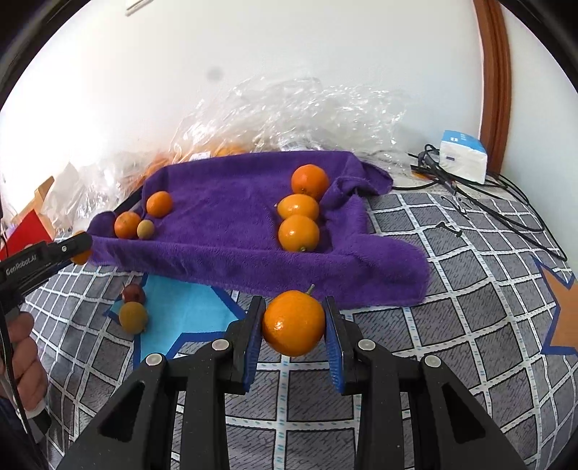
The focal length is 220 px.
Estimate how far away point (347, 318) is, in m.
0.143
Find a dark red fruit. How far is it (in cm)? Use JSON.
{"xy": [133, 293], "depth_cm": 15.8}
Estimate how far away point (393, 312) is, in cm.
13.9
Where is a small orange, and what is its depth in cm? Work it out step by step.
Pixel: (298, 234)
Edge pixels: (277, 233), (319, 233)
Size in pixels = 319 - 277 = 42 px
Actual size ≈ 3.4 cm
Distance from the camera = focal length * actual size / size in pixels = 220 * 3.4 / 42 = 17.8 cm
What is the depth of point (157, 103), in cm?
37.2
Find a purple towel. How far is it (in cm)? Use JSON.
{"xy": [217, 237], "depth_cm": 21.7}
